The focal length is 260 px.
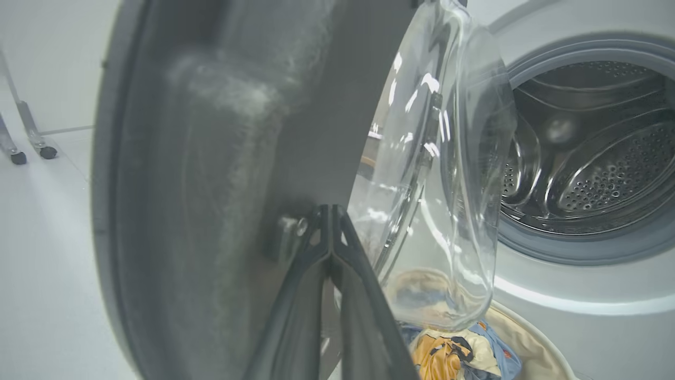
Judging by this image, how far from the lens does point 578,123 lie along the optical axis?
36.8 cm

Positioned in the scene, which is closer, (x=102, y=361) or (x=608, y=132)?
(x=608, y=132)

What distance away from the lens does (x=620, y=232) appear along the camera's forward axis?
354 millimetres

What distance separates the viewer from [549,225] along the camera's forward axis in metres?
0.422

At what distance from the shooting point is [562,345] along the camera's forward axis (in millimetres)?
428

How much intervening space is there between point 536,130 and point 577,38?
0.455ft

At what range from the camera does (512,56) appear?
1.173 feet

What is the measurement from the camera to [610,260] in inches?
14.21

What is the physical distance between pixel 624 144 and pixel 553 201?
12.2 cm

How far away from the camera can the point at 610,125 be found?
34.6 cm

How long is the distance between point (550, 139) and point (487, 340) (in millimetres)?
332

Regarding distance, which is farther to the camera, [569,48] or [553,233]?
[553,233]

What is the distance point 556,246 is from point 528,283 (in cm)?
8.6

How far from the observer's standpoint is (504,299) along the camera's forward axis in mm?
467

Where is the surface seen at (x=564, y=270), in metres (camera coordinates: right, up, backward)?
(0.375, -0.141, -0.411)

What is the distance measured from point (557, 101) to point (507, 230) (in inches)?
8.67

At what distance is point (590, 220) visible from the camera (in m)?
0.385

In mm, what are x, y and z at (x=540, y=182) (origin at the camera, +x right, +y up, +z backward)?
(346, 2, -429)

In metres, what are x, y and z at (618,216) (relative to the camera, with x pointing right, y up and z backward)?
(0.414, -0.047, -0.359)

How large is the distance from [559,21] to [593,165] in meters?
0.215

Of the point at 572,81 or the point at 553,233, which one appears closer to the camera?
the point at 572,81
